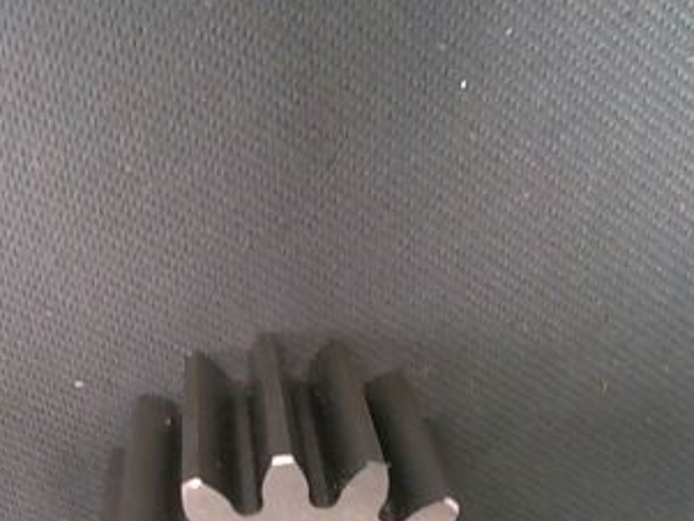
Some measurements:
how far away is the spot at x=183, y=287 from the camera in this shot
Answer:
0.094 m
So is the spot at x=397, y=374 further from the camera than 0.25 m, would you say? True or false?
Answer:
False
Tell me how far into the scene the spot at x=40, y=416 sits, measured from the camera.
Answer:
0.097 m
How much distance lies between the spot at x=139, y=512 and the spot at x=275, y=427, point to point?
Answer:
0.015 m
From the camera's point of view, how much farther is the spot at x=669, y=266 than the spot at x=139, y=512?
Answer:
0.025 m
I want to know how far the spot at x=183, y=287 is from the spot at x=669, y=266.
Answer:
0.053 m
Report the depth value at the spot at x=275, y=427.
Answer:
0.080 m
